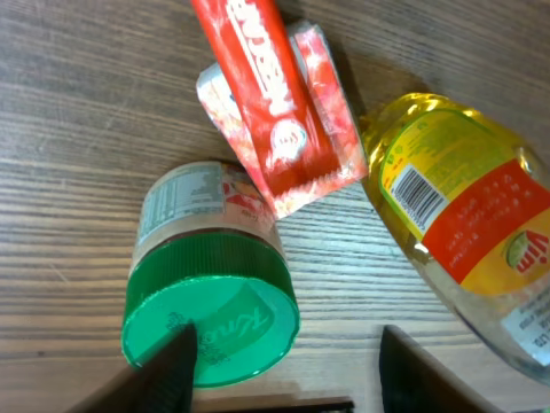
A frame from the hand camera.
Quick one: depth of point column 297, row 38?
13.9 cm.
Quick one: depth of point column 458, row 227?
12.6 cm.
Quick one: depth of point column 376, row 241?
24.2 cm.
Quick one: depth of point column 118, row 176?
18.6 cm.
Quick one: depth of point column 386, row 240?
24.4 cm.
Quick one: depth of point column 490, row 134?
14.1 cm.
